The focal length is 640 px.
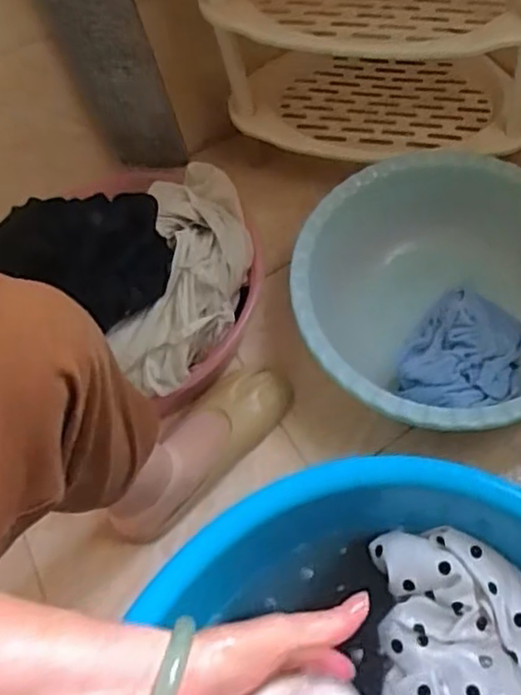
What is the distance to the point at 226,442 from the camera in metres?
0.777

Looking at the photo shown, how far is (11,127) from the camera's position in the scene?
0.865m

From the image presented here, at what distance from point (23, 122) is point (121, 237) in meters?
0.300

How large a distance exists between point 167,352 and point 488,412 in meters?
0.332

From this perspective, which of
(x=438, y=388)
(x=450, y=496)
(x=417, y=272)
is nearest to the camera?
(x=450, y=496)

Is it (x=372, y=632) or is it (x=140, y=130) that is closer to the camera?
(x=372, y=632)

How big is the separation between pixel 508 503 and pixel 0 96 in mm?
761

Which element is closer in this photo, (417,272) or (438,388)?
(438,388)

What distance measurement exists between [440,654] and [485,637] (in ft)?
0.140

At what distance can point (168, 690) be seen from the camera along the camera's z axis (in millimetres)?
395

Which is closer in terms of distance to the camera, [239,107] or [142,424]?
[142,424]

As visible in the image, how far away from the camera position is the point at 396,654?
0.633 m

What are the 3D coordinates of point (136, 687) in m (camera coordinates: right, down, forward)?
(-0.057, 0.165, 0.389)

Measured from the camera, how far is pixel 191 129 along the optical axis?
102.9 cm

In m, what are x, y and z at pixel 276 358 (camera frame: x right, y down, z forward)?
(0.027, 0.008, 0.894)

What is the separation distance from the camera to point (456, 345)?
73.6 centimetres

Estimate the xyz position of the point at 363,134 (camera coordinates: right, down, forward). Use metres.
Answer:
(0.156, -0.325, 0.924)

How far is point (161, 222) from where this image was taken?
2.375ft

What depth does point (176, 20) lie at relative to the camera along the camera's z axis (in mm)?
846

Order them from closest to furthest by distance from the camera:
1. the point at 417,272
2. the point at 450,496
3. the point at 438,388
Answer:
the point at 450,496
the point at 438,388
the point at 417,272

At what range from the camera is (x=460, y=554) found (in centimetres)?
62.7

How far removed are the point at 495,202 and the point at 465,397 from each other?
0.259 metres

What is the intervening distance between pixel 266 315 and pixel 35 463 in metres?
0.535
